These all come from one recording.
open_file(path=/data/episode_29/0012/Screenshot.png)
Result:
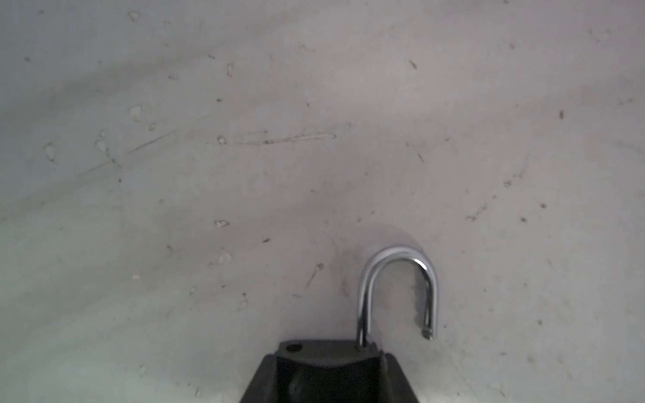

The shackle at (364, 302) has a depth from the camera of 9.7 centimeters.
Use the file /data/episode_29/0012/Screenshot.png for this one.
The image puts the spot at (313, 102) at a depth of 9.7 centimeters.
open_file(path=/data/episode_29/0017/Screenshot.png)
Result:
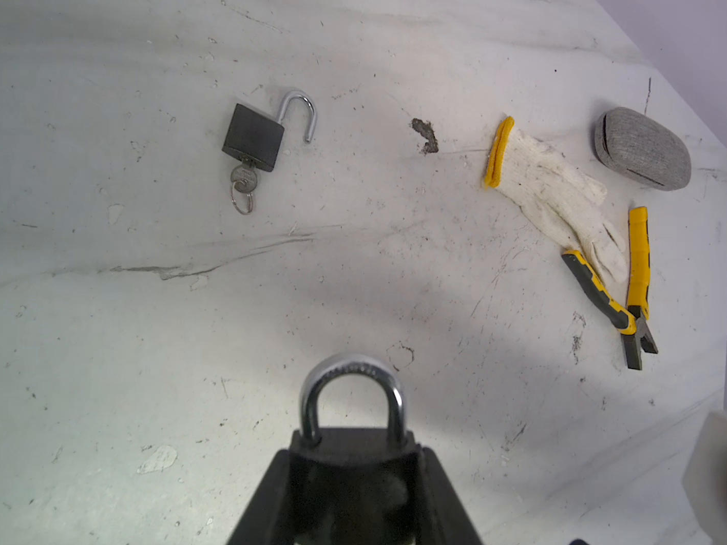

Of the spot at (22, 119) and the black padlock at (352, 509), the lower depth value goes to the black padlock at (352, 509).
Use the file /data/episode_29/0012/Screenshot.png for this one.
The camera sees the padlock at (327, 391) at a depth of 8.4 centimeters.
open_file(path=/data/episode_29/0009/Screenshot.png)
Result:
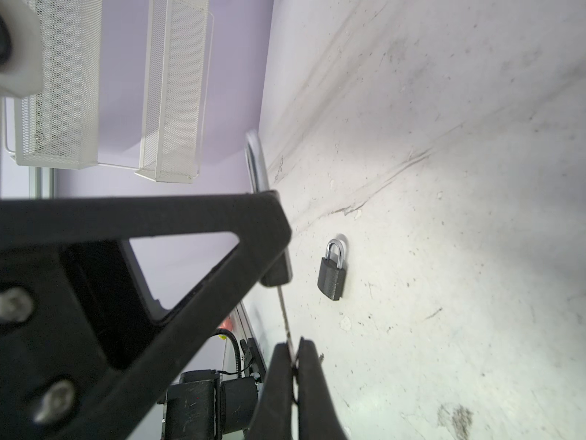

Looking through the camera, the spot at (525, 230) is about 11.3 centimeters away.
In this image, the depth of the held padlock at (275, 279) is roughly 7.7 centimeters.
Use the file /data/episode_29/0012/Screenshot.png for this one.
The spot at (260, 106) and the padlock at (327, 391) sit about 8.6 centimeters from each other.
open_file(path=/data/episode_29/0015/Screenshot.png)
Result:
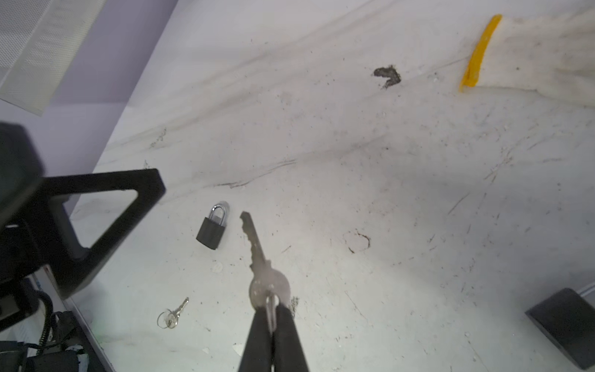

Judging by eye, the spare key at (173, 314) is 29.5 centimeters from the camera.
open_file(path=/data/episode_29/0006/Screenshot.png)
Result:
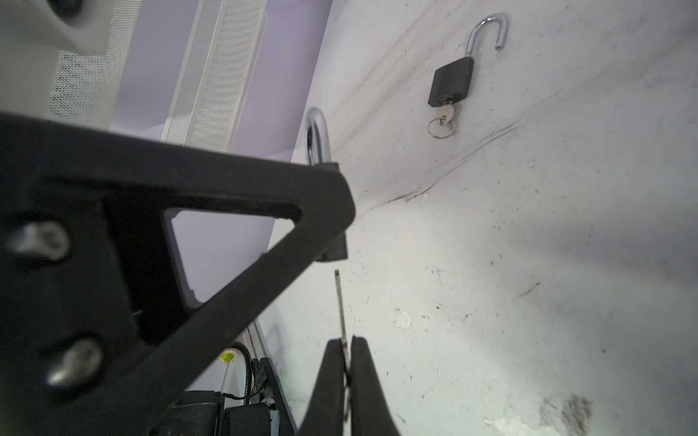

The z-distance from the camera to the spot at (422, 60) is 24.6 centimeters.
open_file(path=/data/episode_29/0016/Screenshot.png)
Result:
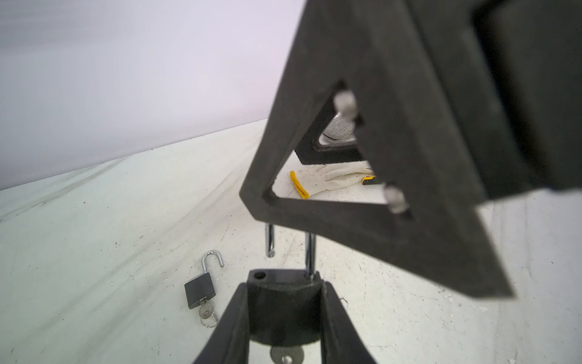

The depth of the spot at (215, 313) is 24.8 centimeters.
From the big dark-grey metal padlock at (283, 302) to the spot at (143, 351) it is 24.4 centimeters.
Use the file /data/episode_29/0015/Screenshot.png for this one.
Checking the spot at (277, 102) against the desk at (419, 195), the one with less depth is the desk at (419, 195).
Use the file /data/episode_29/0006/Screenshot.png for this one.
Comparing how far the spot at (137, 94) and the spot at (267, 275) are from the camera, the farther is the spot at (137, 94).
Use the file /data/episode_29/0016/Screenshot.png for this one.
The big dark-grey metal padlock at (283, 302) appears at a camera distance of 8.4 centimeters.
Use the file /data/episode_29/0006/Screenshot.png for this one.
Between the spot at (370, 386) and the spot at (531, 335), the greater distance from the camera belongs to the spot at (531, 335).
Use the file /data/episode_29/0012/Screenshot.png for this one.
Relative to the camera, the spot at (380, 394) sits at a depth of 8.5 centimeters.
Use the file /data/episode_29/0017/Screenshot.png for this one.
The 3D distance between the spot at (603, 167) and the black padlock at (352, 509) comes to 45.4 centimeters.
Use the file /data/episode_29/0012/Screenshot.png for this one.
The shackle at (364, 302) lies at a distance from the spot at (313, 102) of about 6.5 centimeters.
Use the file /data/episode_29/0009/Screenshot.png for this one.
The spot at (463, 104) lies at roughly 14.2 centimeters from the camera.
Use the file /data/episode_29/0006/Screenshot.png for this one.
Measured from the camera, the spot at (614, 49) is 12.3 centimeters away.
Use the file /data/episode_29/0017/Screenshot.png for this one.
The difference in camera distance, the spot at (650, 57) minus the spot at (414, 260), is 19.2 centimeters.
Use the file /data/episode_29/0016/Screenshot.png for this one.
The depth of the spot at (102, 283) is 27.1 centimeters.
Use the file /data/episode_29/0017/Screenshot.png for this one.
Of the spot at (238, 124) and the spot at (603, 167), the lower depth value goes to the spot at (238, 124).
